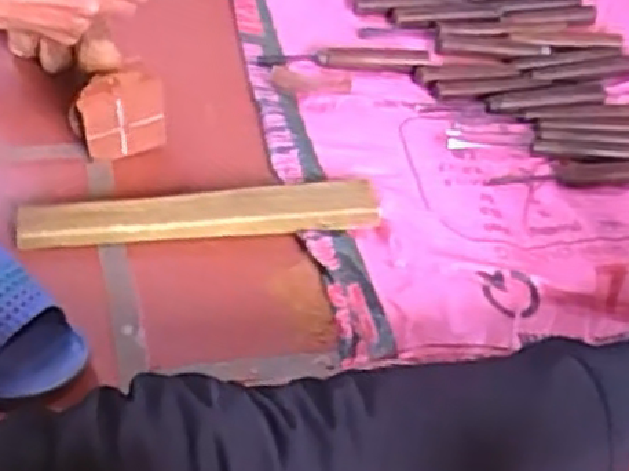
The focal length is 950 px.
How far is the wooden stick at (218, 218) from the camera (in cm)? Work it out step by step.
Edges: (15, 229), (377, 203)
Actual size ≈ 28.9 cm
Size in the image = sqrt((377 - 15)^2 + (229 - 203)^2) = 363 px
Distance = focal length * actual size / size in the image = 950 * 28.9 / 363 = 75.6 cm
